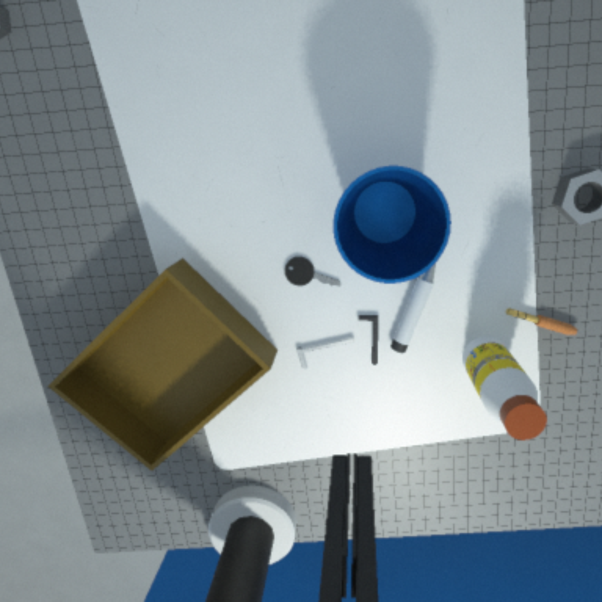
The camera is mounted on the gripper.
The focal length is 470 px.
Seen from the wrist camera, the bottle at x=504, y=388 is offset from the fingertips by 11.2 centimeters right.
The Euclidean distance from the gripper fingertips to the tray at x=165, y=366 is 36.1 centimeters.
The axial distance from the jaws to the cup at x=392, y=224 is 29.2 centimeters.
